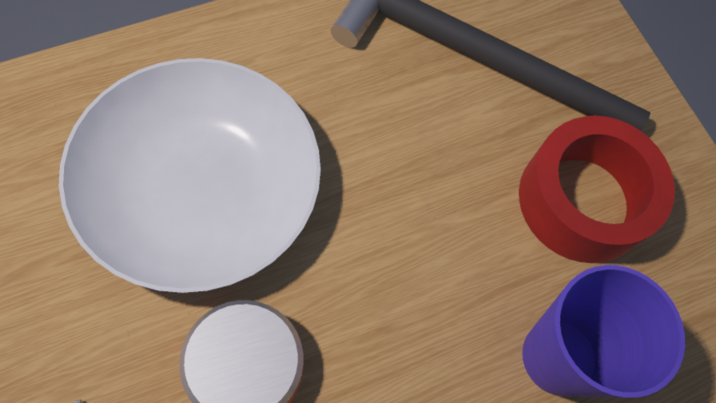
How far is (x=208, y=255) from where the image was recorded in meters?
0.528

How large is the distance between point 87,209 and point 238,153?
12.4 cm

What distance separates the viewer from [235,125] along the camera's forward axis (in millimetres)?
571

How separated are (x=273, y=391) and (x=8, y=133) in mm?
305

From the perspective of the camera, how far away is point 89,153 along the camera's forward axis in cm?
53.3

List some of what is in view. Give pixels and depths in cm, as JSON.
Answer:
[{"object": "can", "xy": [241, 356], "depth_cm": 47.5}, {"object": "cup", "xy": [606, 337], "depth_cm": 50.9}, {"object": "bowl", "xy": [189, 175], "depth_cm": 55.5}]

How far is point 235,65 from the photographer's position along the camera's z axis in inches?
21.90

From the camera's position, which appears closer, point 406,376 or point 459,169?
point 406,376

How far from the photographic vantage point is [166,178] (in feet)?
1.813

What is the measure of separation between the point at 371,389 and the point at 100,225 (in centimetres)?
23.6

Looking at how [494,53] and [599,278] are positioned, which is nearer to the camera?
[599,278]

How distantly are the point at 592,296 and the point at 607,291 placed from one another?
0.55 inches

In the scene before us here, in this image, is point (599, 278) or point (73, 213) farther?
point (73, 213)

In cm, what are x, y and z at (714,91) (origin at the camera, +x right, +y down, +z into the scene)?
(81.5, -25.1, 157.9)

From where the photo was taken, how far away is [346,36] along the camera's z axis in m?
0.604

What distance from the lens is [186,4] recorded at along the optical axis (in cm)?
154.6

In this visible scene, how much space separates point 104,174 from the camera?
1.766ft

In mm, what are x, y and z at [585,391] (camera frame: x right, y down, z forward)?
(145, 121, 441)
